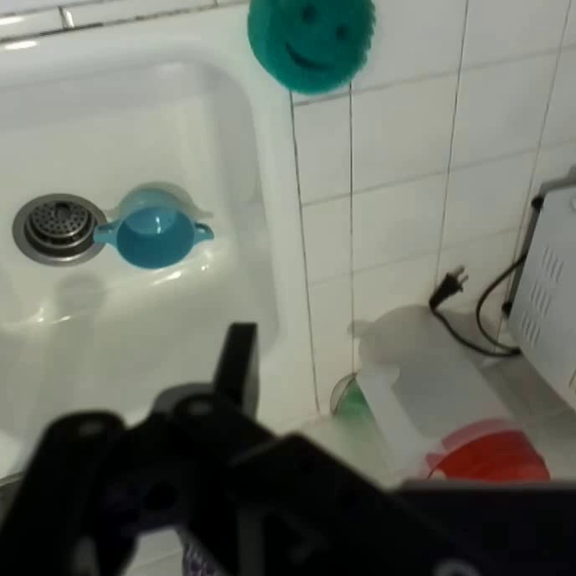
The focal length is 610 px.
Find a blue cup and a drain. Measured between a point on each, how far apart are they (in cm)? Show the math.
Blue cup: pixel (153, 235), depth ≈ 77.8 cm
Drain: pixel (57, 221), depth ≈ 76.8 cm
Difference across the image ≈ 11.9 cm
Depth difference = 77.8 - 76.8 = 1.0 cm
Distance = sqrt(difference across the image^2 + depth difference^2) = sqrt(11.9^2 + 1.0^2) = 11.9 cm
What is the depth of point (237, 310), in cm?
84.8
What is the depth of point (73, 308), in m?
0.849
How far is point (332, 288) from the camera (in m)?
0.725
